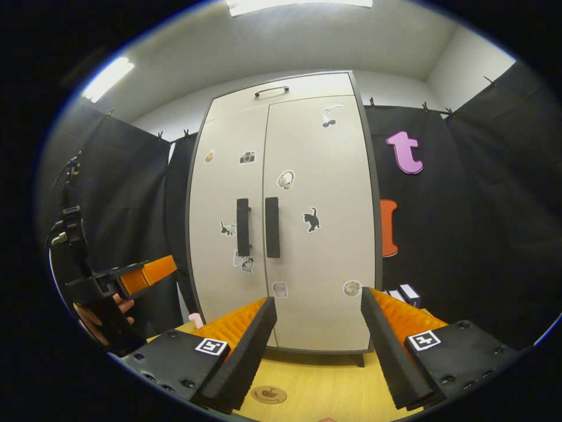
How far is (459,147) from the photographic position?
1.938ft

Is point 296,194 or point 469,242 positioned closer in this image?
point 296,194

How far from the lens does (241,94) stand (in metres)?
0.515

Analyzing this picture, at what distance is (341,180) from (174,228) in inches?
33.20

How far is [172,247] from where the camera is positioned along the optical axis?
32.75 inches

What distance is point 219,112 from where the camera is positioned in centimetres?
52.0

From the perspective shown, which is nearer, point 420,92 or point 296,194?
point 296,194

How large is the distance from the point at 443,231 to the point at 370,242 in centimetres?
64.0

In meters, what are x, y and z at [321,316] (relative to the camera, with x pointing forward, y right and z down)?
(0.321, 0.073, 0.246)

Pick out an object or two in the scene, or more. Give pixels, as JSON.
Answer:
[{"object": "flat round coaster", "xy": [268, 394]}]

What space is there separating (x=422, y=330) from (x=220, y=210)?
0.435 m

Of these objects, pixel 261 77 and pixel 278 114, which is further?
pixel 261 77

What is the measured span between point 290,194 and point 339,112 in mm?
254

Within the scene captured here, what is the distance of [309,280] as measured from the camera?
339mm

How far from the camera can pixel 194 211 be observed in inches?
18.01

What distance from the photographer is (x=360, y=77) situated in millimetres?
1070

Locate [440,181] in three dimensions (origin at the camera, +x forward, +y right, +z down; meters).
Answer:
(0.635, 0.740, -0.170)

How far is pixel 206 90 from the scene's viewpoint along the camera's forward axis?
1.317 meters
